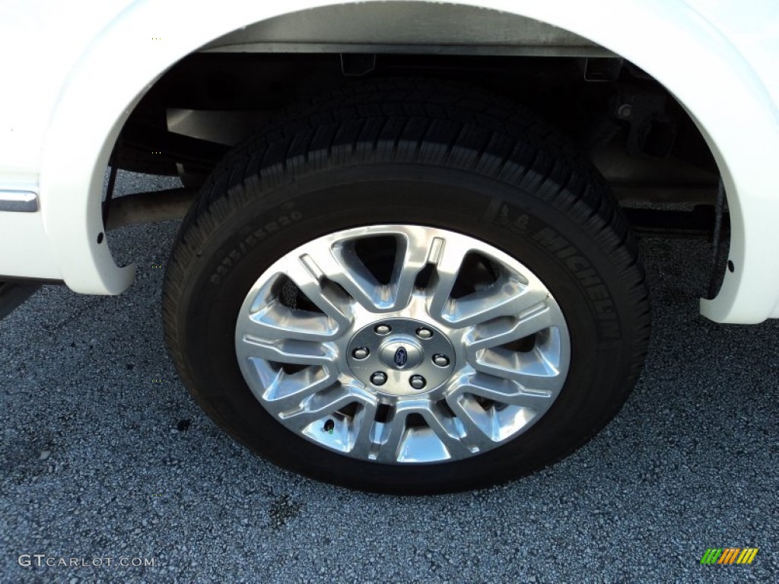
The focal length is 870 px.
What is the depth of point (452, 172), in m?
1.28
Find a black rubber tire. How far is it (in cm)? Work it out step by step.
Position in the image: (416, 186)
Opposite edges: (179, 240), (642, 271)
Span in pixels = √((642 − 179)² + (271 − 240)²) = 464 px
Real span ≈ 71.7 cm
Depth = focal length × real span ÷ span in pixels = 870 × 71.7 ÷ 464 = 134.4 cm
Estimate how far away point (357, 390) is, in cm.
152.1
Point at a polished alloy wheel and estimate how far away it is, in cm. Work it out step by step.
Position in the image: (401, 344)
Opposite edges: (235, 332), (570, 356)
Span in pixels = √((570 − 235)² + (356 − 332)²) = 336 px
Real span ≈ 56.5 cm
Depth = focal length × real span ÷ span in pixels = 870 × 56.5 ÷ 336 = 146.3 cm
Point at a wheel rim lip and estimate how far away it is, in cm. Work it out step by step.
Position in the image: (386, 315)
Opposite edges: (236, 326), (569, 357)
Span in pixels = √((569 − 236)² + (357 − 326)²) = 334 px
Real span ≈ 54.8 cm
Depth = focal length × real span ÷ span in pixels = 870 × 54.8 ÷ 334 = 142.7 cm
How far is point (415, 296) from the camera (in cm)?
141.0
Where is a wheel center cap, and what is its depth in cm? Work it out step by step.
Position in the image: (400, 357)
Opposite edges: (347, 353), (454, 360)
Span in pixels = √((454 − 347)² + (360 − 353)²) = 107 px
Real span ≈ 18.2 cm
Depth = focal length × real span ÷ span in pixels = 870 × 18.2 ÷ 107 = 148.0 cm
